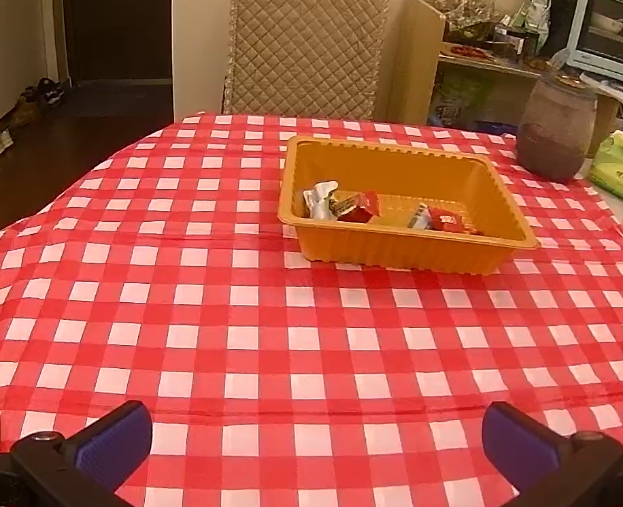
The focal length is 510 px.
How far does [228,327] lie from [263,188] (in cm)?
25.3

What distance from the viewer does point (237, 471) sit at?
0.34 meters

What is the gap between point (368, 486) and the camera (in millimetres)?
342

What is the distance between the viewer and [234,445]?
1.185ft

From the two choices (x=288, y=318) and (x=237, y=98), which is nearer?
(x=288, y=318)

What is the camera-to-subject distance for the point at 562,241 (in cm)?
62.7

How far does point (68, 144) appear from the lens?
7.992 ft

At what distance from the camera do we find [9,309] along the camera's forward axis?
450 mm

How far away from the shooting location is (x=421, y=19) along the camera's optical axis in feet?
4.27

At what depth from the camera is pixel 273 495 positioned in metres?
0.33

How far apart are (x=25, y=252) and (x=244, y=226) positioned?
0.858 feet

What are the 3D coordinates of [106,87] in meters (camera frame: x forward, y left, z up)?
(3.080, 1.368, 1.124)

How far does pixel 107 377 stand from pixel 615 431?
1.509 ft

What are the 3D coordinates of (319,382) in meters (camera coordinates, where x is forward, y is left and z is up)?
(0.418, -0.006, -0.108)

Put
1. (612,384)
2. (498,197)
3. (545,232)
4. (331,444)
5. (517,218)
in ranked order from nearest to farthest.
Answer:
(331,444) → (612,384) → (517,218) → (498,197) → (545,232)

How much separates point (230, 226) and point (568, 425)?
0.42 m

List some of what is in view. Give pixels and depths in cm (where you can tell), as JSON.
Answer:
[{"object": "wrapped snacks", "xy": [352, 206], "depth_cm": 57.2}, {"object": "orange plastic tray", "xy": [403, 254], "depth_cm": 53.1}, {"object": "dark glass jar", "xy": [556, 131]}, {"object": "red-and-white checked tablecloth", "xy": [305, 342], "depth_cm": 45.4}]

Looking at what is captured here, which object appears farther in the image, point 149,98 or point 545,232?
point 149,98
